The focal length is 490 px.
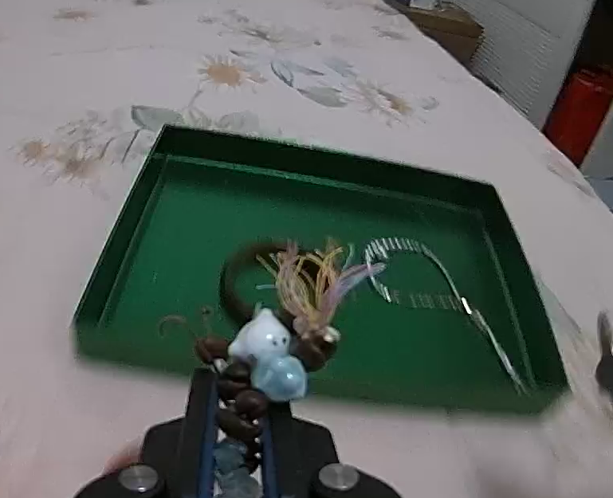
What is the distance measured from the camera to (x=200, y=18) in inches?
27.56

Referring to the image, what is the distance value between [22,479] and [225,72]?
49.2 cm

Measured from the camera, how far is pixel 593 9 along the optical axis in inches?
43.75

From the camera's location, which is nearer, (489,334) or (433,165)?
(489,334)

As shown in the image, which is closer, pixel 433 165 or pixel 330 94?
pixel 433 165

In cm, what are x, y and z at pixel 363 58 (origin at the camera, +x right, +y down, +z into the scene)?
(9.1, -28.4, 69.4)

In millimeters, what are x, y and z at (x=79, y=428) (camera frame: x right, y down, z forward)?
(-116, 94, 223)

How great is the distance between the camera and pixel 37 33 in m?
0.576

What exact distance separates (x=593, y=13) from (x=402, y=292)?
4.405 feet

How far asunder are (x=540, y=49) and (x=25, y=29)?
1.387 metres

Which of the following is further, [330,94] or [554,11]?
[554,11]

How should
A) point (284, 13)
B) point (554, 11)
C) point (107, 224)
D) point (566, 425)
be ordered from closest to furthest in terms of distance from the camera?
1. point (566, 425)
2. point (107, 224)
3. point (284, 13)
4. point (554, 11)

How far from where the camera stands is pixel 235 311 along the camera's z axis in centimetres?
29.8

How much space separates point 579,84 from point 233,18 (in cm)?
110.0

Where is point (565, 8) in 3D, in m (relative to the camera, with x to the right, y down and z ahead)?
(0.788, -0.696, 1.173)

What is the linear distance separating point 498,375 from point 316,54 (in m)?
0.519

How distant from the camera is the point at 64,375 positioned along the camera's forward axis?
242mm

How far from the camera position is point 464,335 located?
1.093ft

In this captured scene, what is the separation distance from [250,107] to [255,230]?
0.194 metres

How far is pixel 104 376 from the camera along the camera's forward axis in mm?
249

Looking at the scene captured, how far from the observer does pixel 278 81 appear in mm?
565

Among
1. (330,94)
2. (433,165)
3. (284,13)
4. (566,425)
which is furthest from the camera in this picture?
(284,13)

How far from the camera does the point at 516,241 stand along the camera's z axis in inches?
14.78
